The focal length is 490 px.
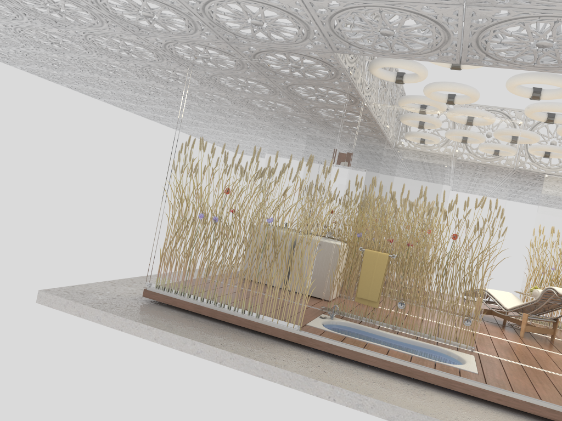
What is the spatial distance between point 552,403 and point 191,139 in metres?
4.19

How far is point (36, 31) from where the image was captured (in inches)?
257

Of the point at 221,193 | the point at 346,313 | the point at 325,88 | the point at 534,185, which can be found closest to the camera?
the point at 325,88

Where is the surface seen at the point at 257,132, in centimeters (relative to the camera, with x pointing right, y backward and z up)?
(-24, -500, 80)

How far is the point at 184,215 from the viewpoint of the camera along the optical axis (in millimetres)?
5230

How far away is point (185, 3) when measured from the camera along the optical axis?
14.3ft

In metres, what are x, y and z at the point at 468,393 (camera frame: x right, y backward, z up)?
(1.64, -4.26, -1.61)

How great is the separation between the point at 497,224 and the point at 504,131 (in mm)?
1038

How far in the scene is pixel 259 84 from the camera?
5021 mm

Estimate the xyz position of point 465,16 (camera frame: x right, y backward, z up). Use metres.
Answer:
(1.33, -3.52, 1.41)

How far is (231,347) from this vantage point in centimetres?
438

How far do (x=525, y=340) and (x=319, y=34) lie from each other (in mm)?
5102

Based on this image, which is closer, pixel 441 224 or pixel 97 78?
pixel 441 224

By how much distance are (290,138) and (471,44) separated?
1.83 meters

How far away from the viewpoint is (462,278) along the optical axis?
5464 millimetres

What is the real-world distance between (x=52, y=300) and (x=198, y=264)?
1487 millimetres

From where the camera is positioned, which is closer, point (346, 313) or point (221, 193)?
point (221, 193)

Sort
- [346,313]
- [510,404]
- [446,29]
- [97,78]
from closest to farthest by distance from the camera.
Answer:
[446,29] → [510,404] → [346,313] → [97,78]

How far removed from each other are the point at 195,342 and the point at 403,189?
2963 mm

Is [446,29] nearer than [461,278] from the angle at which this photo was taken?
Yes

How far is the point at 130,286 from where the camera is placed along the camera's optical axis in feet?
19.5

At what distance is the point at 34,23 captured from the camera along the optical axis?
612 cm

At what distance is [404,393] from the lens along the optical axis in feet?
13.4
